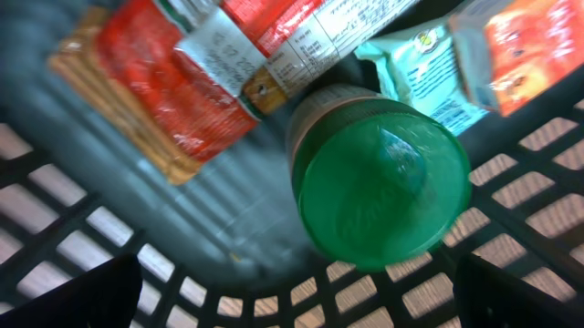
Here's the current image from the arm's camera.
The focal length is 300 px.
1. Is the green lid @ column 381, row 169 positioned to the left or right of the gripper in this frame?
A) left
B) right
B) right
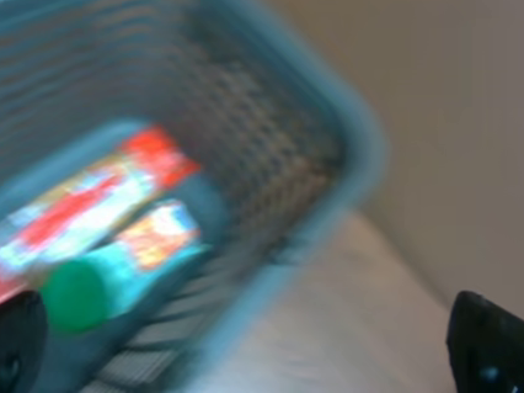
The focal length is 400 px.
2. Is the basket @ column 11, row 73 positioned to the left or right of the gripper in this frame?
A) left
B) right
A) left
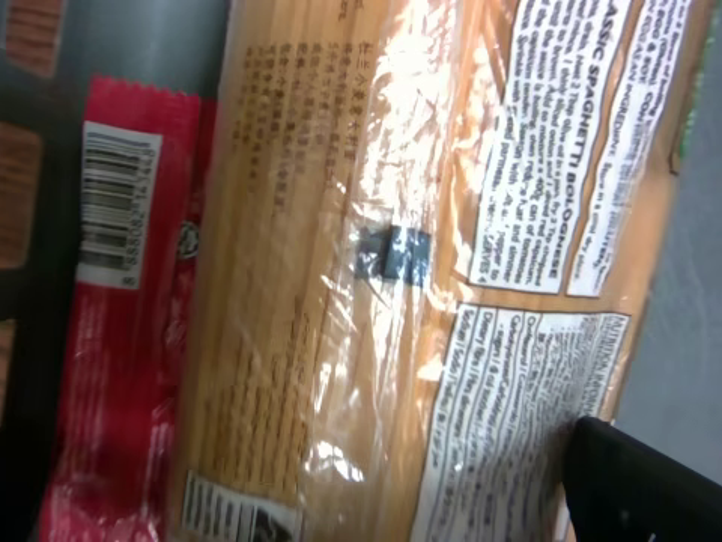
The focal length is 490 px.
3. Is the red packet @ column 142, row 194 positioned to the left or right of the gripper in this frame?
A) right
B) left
B) left
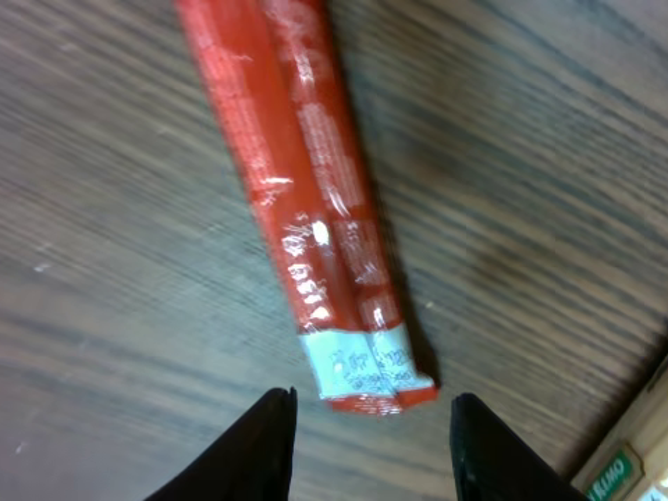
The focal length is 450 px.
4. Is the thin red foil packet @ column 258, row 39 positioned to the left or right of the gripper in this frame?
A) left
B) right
A) left
